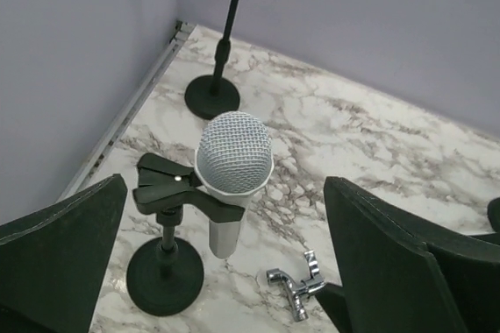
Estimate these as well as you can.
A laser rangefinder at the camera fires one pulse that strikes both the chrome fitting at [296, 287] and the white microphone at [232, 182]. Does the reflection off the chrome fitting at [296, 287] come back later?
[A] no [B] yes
B
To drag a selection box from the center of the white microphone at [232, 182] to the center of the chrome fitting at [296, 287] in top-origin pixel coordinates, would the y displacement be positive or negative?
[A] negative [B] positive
B
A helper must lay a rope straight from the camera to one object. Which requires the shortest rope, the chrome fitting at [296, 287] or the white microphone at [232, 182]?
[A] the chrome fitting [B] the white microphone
B
